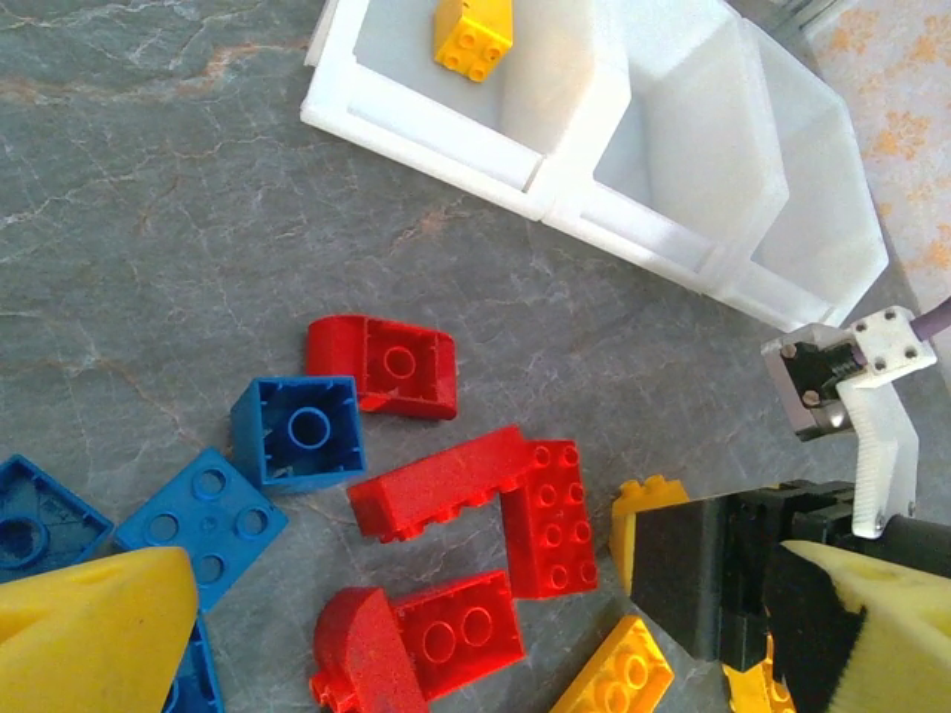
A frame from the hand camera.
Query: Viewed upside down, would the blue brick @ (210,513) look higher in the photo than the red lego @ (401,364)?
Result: yes
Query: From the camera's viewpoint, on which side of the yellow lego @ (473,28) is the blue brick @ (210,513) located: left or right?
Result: left
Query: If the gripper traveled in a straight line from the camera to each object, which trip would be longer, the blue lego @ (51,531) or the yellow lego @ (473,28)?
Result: the yellow lego
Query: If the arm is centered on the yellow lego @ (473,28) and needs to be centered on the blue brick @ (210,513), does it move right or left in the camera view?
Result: left
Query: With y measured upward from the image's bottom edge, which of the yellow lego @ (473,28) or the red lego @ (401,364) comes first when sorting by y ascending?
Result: the red lego
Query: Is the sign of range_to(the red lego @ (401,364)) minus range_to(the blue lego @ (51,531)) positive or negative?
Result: positive
